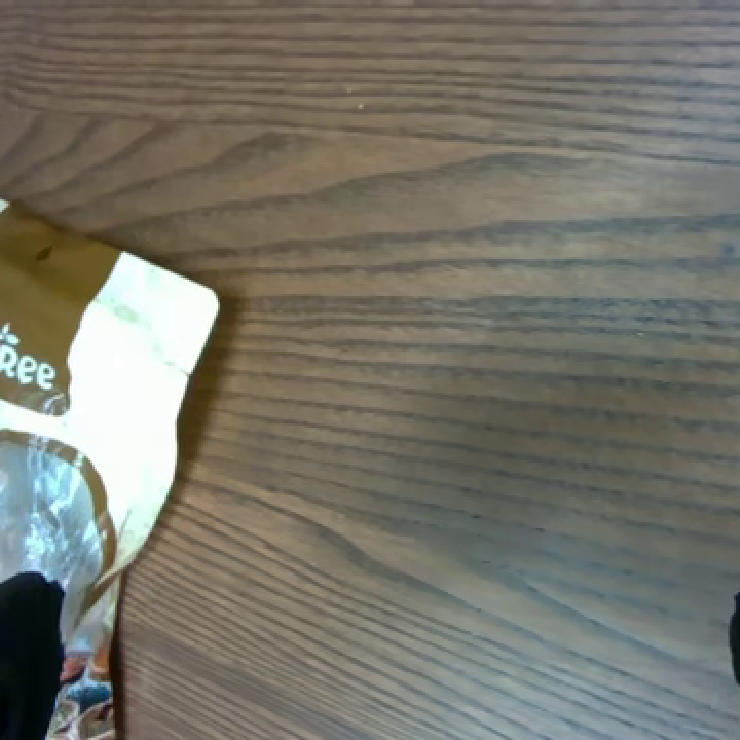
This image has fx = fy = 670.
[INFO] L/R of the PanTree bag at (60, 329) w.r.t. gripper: left
